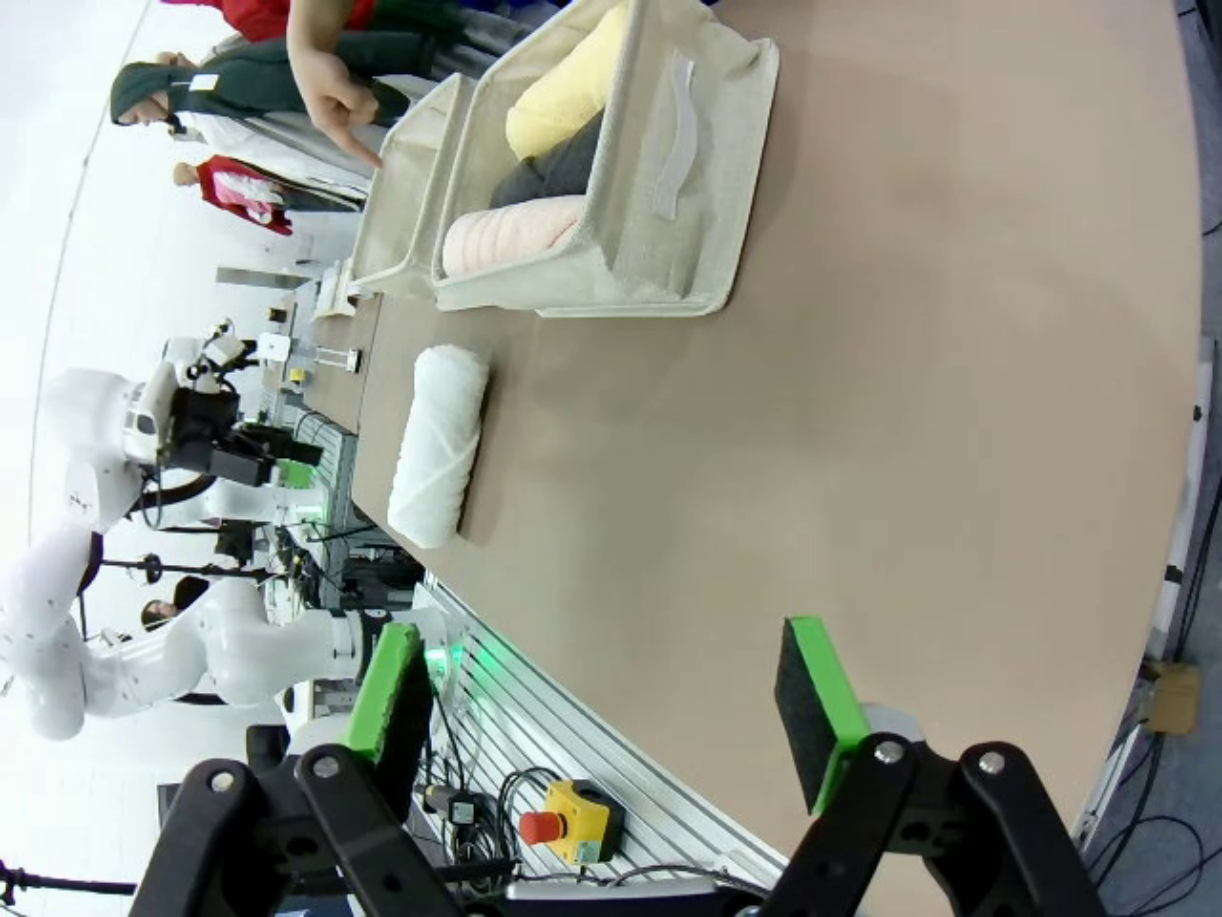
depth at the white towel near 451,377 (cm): 69.7
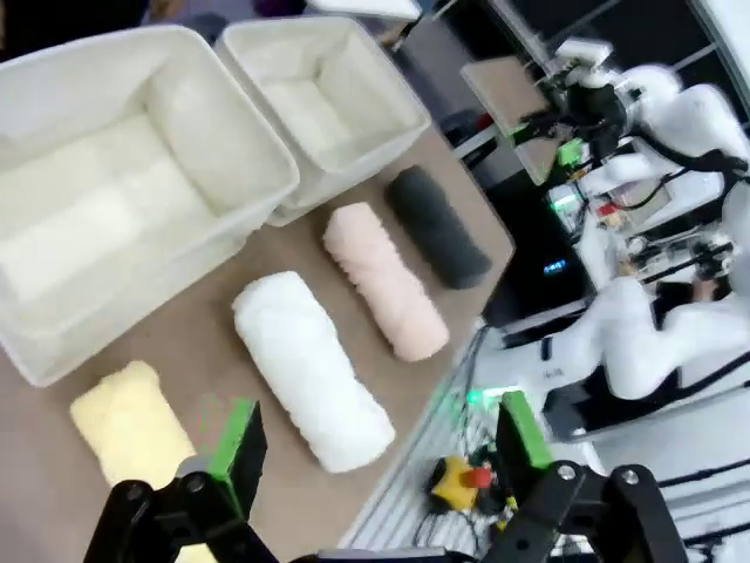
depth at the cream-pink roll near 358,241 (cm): 50.5
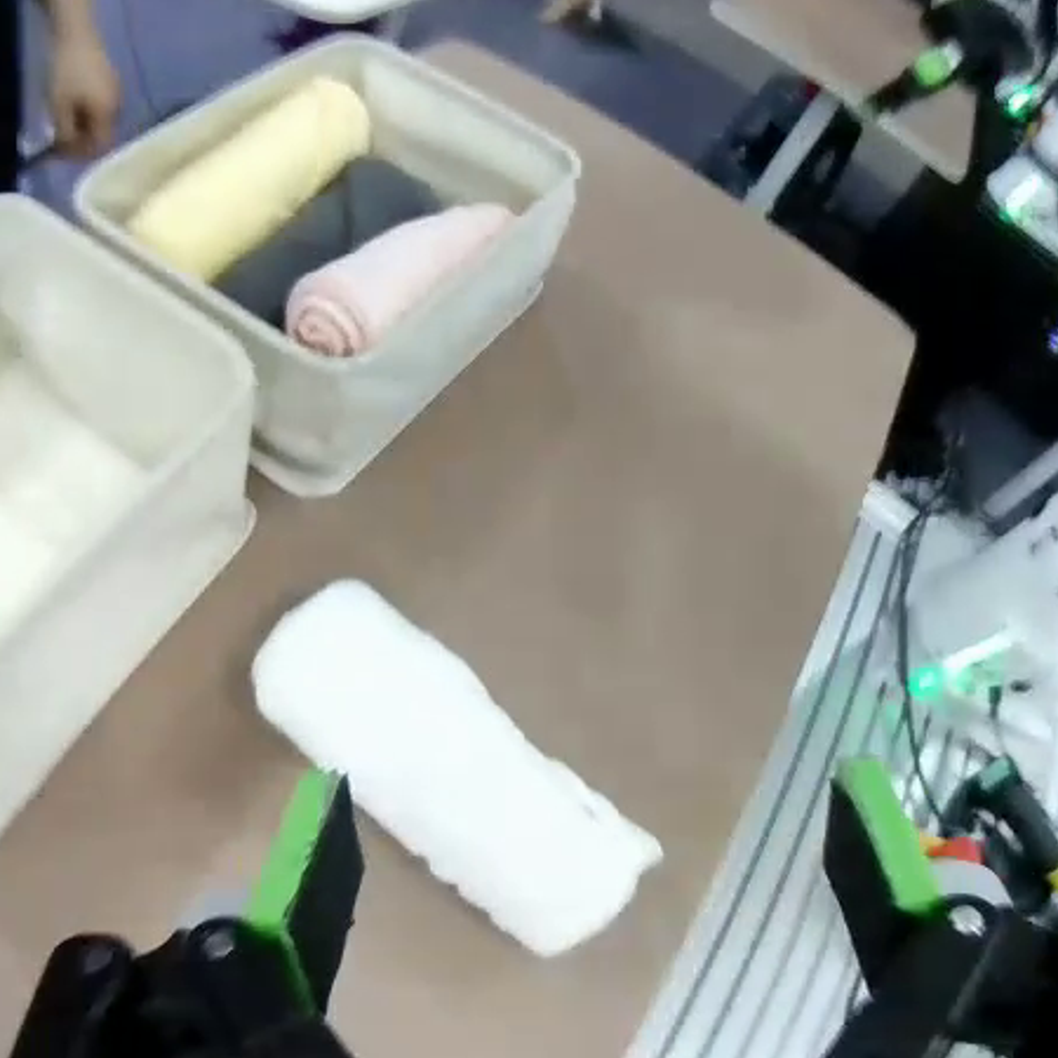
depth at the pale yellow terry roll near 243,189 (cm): 46.0
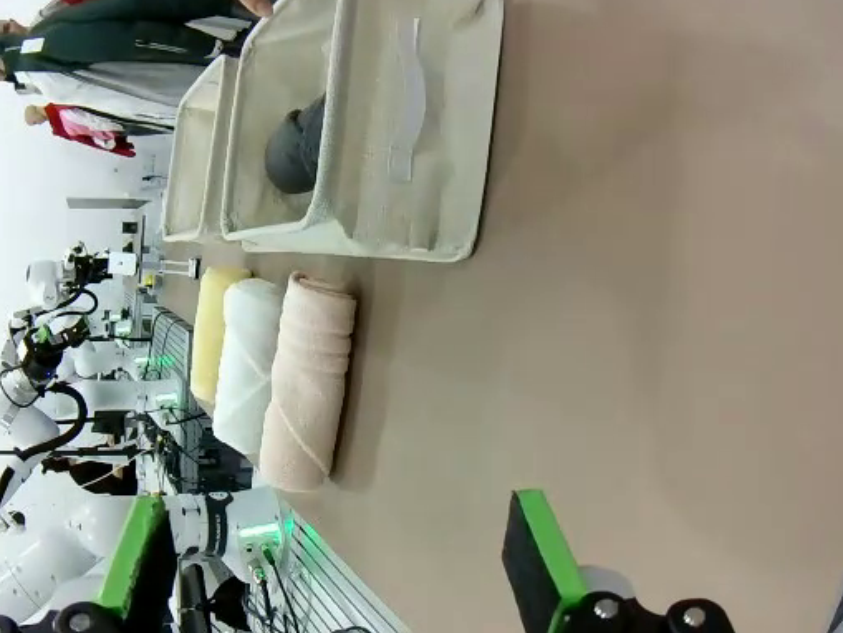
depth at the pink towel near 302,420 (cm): 57.2
